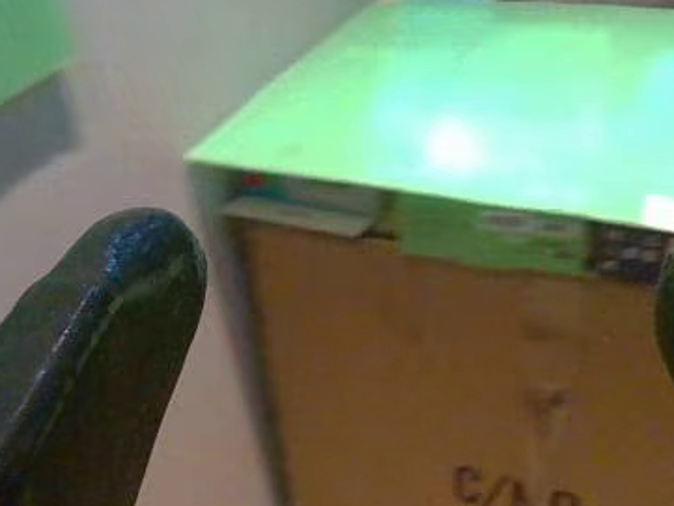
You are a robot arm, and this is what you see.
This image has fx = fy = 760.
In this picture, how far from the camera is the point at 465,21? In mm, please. Around 846mm
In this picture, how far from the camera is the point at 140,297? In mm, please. Around 82mm
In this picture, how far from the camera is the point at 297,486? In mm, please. Around 851mm
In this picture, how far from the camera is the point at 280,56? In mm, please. Around 744mm
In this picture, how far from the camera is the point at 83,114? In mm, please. Around 488mm
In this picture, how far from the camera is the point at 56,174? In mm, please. Around 477mm
